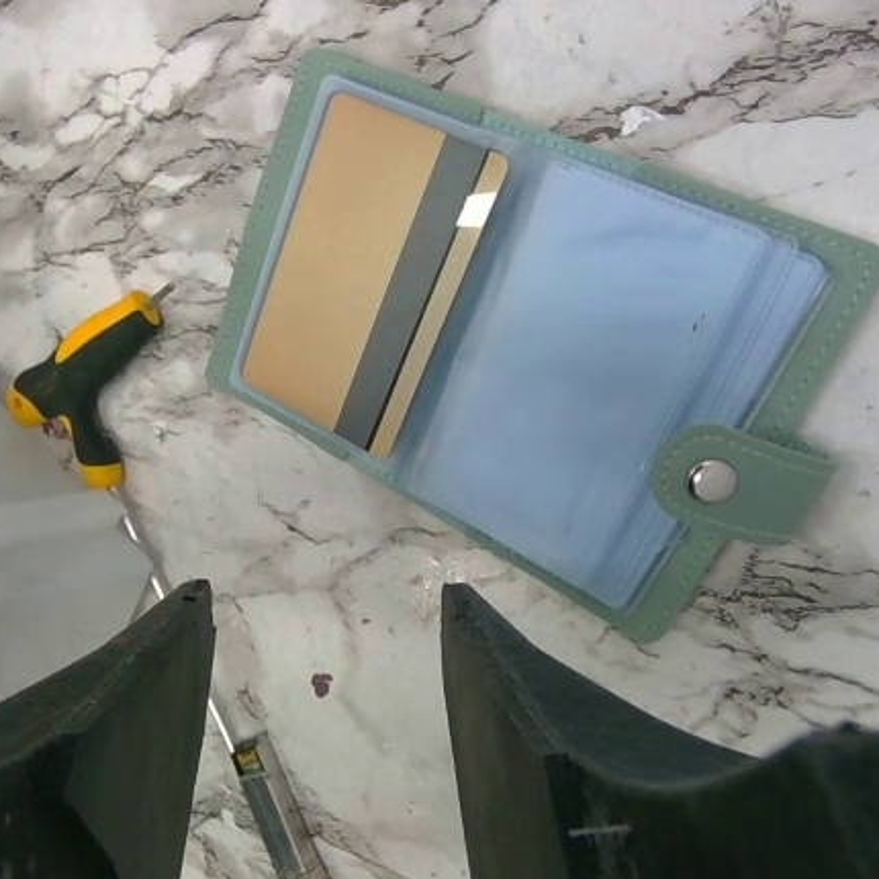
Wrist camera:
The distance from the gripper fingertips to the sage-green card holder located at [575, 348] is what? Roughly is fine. ~94 mm.
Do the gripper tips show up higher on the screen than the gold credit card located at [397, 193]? No.
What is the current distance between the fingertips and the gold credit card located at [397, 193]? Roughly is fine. ~118 mm.
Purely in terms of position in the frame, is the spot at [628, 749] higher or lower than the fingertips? Lower.
